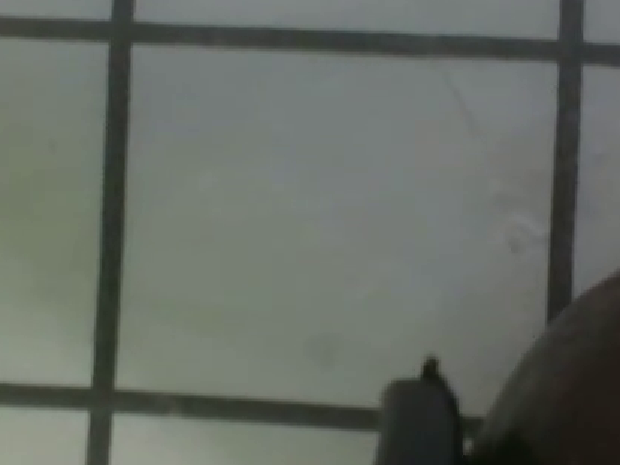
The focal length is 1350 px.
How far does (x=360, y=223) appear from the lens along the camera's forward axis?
151 mm

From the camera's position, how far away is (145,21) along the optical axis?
0.505 feet

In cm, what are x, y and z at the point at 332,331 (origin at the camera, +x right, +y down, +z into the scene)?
(0.2, 1.1, 15.1)

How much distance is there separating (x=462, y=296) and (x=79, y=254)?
43 millimetres

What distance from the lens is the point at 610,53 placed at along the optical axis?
14.9 centimetres

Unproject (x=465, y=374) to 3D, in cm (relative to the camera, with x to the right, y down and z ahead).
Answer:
(1.7, 1.6, 15.0)

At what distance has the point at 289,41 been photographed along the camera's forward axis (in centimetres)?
15.2

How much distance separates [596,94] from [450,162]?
0.058ft

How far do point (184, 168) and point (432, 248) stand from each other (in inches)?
1.16

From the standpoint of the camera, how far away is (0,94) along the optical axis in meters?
0.155

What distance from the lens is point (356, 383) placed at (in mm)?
150

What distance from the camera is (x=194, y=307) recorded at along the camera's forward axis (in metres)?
0.152

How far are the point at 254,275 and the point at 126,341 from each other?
1.6 centimetres

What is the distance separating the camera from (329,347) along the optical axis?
0.151m

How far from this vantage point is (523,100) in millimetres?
150

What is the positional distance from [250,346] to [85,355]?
0.019 meters

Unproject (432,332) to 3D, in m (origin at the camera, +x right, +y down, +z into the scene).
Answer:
(0.013, 0.011, 0.150)
